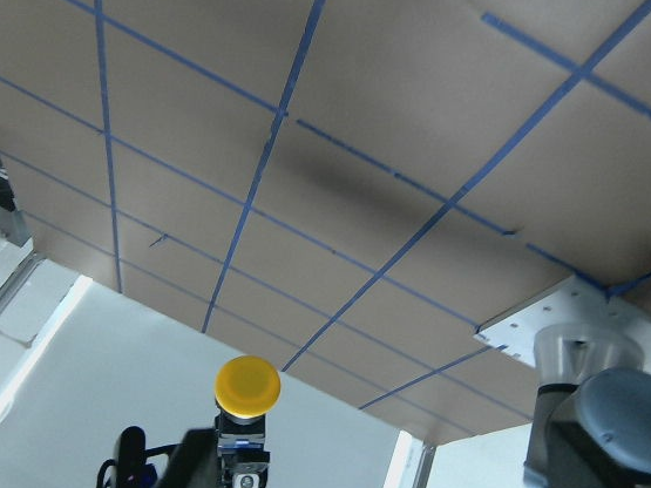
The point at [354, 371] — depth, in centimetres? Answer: The point at [354, 371] appears at a camera distance of 127.7 cm.
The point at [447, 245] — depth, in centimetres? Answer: The point at [447, 245] appears at a camera distance of 75.5 cm.
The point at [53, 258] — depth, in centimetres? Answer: The point at [53, 258] appears at a camera distance of 142.7 cm.
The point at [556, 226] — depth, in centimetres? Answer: The point at [556, 226] appears at a camera distance of 64.5 cm.
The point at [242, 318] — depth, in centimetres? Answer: The point at [242, 318] appears at a camera distance of 127.0 cm.
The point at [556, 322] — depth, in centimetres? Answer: The point at [556, 322] appears at a camera distance of 78.9 cm.
